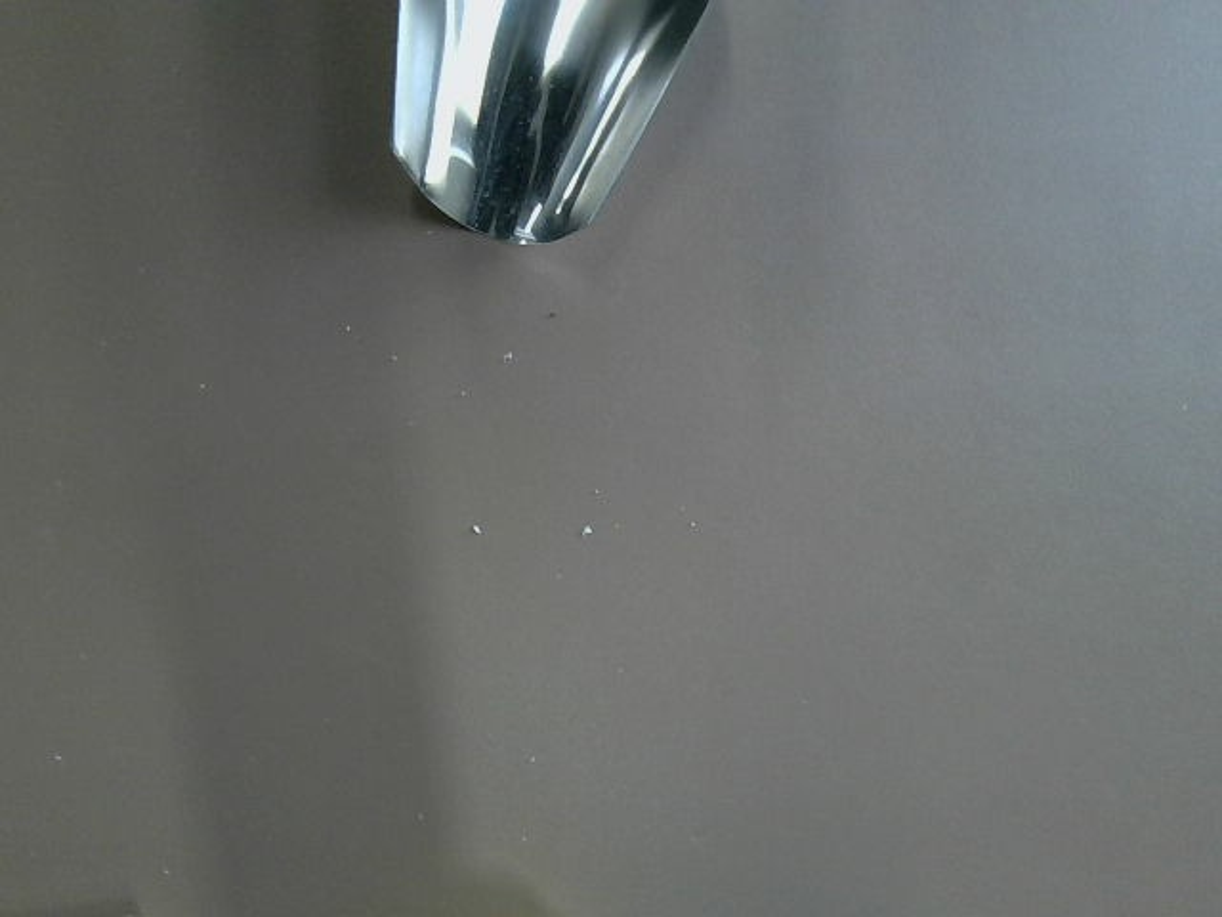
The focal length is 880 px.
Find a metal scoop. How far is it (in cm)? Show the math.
Position in the image: (526, 106)
Edge pixels: (392, 122), (648, 122)
Size in the image = 648 − 392 = 256 px
Actual size ≈ 8.2 cm
Distance from the camera = focal length × actual size ÷ size in the image = 880 × 8.2 ÷ 256 = 28.2 cm
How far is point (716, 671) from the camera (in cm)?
32.9
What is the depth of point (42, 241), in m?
0.302
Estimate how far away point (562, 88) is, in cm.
28.4
